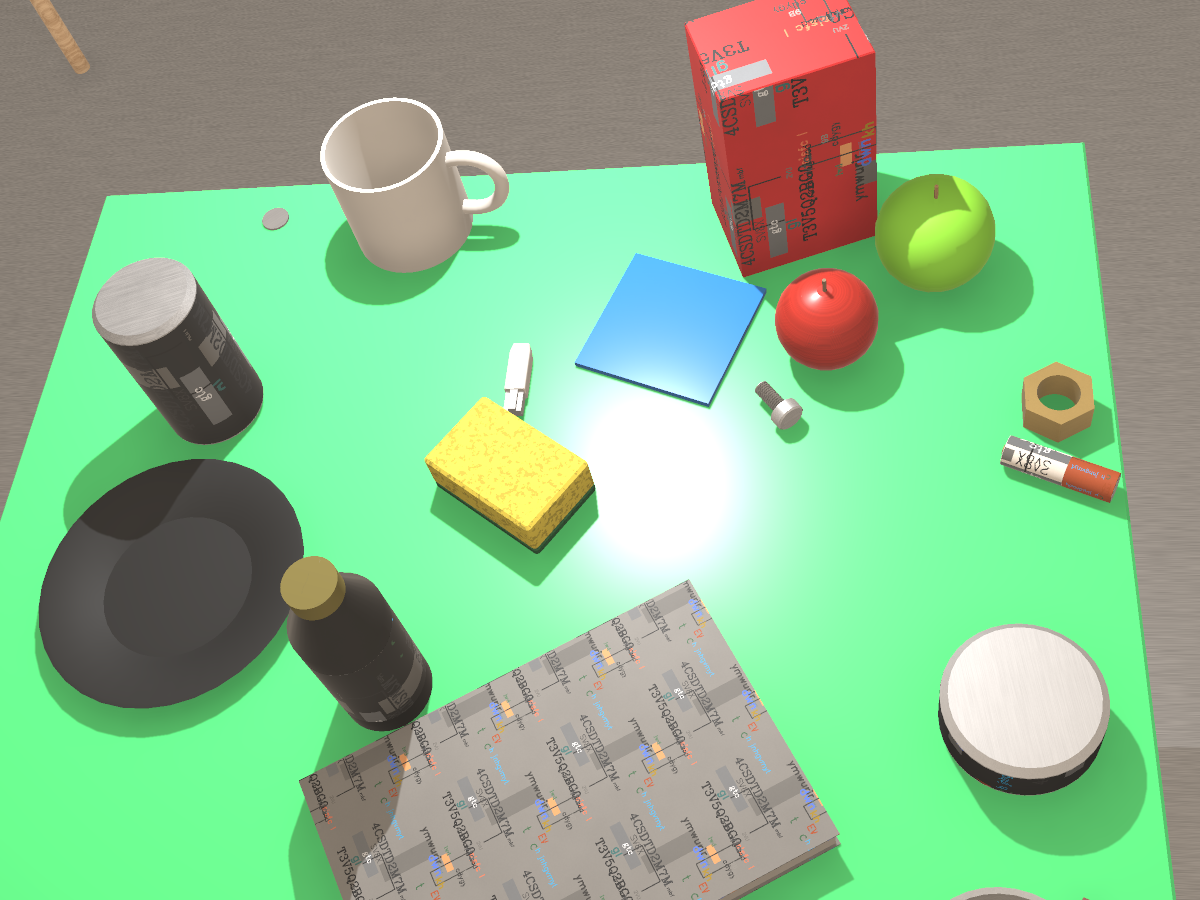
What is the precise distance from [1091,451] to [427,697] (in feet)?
1.36

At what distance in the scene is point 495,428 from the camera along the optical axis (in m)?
0.90

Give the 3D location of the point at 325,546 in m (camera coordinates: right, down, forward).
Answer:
(-0.171, 0.060, 0.913)

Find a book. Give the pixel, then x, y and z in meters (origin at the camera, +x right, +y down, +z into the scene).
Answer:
[581, 779], at (-0.010, 0.177, 0.787)

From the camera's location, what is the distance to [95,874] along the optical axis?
0.82m

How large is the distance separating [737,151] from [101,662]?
49.0 cm

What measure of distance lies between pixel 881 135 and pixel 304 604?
1.62 m

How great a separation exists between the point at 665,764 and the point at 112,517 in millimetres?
400

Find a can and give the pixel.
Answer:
(1023, 709)

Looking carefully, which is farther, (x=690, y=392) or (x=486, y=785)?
(x=690, y=392)

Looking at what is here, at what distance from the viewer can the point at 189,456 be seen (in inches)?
38.07

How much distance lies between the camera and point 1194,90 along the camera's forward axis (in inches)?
82.69

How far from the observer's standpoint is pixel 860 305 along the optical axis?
878 mm

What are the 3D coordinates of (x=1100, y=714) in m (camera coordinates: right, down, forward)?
(0.254, 0.134, 0.741)

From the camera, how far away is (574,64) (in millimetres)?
2339

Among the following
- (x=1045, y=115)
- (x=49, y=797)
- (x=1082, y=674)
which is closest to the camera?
(x=1082, y=674)

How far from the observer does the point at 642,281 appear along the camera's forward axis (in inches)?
38.38

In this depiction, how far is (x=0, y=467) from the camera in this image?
210.6cm

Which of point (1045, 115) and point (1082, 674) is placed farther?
point (1045, 115)
